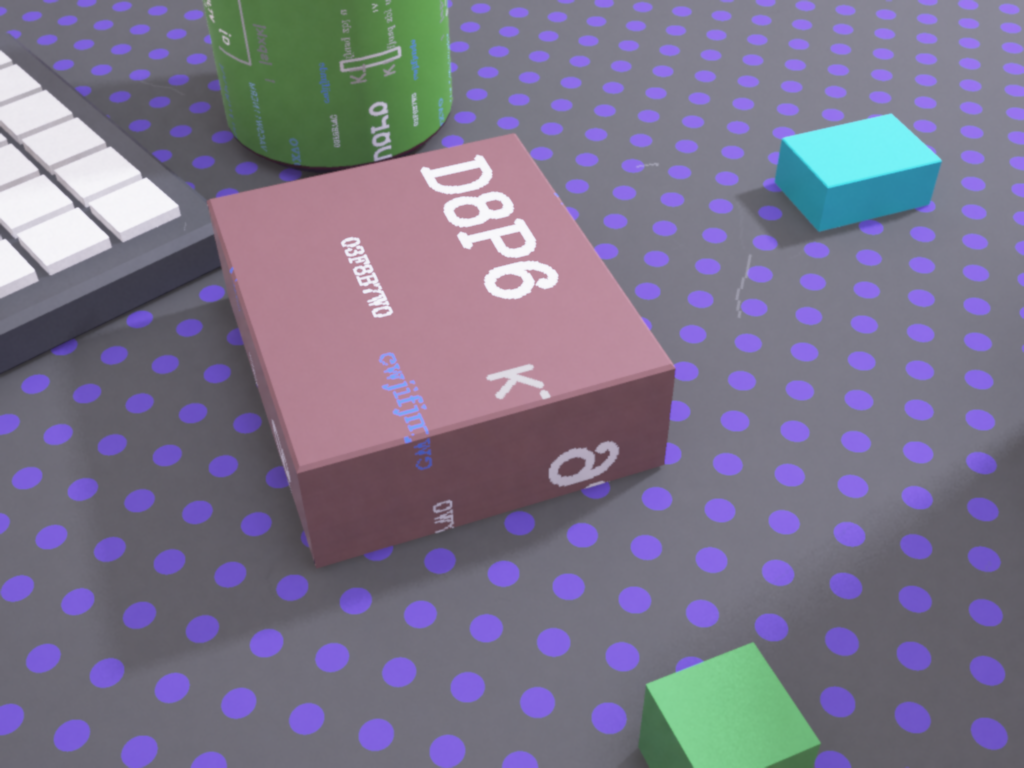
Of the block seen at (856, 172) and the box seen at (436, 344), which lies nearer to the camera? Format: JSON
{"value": "box"}
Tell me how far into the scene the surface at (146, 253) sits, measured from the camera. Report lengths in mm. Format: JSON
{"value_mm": 292}
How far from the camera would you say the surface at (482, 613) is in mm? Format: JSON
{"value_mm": 234}
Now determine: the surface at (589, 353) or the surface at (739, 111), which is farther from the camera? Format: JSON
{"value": "surface at (739, 111)"}
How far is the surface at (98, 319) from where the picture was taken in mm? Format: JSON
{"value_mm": 291}
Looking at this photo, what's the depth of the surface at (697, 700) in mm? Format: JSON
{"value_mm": 197}
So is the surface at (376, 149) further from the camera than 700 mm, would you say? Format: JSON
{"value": false}
